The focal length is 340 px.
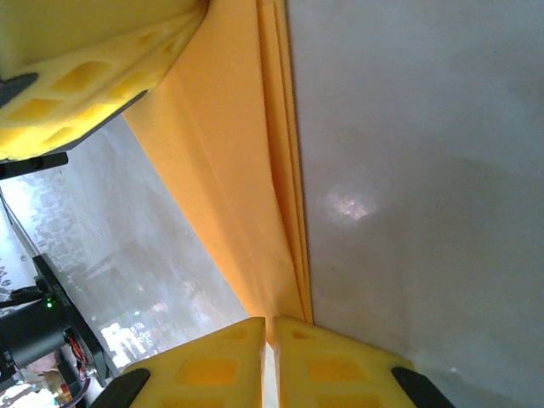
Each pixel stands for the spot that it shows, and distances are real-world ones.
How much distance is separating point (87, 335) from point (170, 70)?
0.36 meters

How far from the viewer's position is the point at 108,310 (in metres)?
0.25

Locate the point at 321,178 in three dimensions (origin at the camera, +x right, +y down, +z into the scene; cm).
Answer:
(1.0, -0.6, 6.6)

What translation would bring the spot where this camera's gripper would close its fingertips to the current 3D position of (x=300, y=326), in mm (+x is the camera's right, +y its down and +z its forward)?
(6, -6, -12)

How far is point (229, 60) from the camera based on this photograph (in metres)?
0.07

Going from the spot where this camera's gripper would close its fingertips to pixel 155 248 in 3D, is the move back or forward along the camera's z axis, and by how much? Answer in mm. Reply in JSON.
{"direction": "forward", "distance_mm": 47}

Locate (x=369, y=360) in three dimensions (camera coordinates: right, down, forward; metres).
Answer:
(0.019, 0.031, 0.067)

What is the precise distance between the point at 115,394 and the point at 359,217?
5.3cm

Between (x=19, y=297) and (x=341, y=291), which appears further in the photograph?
(x=19, y=297)

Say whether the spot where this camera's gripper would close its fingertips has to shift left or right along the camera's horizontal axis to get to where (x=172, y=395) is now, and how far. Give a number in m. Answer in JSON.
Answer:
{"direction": "left", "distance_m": 0.018}

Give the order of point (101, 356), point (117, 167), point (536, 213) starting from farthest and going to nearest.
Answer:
1. point (101, 356)
2. point (117, 167)
3. point (536, 213)

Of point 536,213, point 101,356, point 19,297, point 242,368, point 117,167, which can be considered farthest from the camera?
point 19,297

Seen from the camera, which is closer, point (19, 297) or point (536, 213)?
point (536, 213)

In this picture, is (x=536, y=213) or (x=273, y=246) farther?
(x=273, y=246)

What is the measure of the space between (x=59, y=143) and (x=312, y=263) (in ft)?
0.25

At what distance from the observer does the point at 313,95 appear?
61 millimetres

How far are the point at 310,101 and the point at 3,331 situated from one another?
43.8 centimetres

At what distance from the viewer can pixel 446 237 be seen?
52 mm

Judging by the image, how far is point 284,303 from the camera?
86mm

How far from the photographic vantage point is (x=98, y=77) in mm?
68

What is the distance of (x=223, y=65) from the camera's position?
0.237 ft

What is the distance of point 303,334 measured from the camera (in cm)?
7.8

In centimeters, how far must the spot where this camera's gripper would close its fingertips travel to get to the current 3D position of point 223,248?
2.8

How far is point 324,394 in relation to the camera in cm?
5.7

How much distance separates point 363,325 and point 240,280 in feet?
0.13

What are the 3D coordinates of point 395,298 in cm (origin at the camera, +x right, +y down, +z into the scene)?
(2.3, 1.7, 6.3)

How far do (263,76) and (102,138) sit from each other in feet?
0.34
